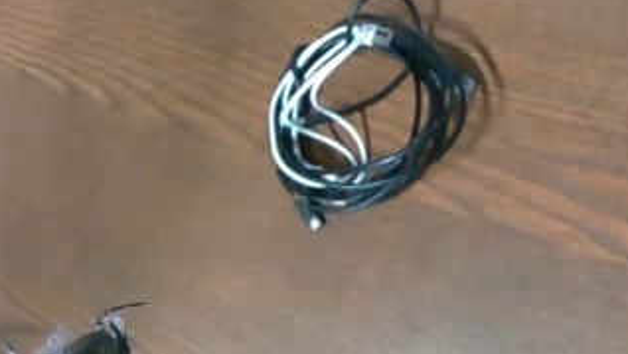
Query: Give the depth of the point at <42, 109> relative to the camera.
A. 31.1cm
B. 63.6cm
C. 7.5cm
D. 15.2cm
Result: B.
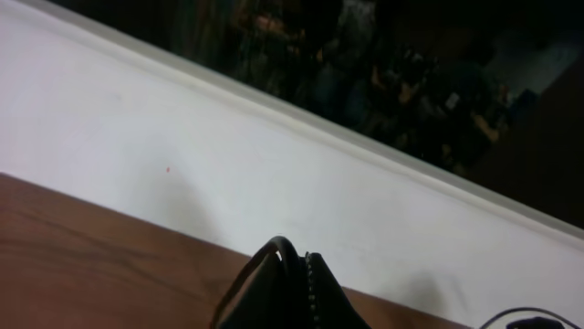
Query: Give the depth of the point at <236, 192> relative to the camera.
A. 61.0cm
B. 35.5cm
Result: A.
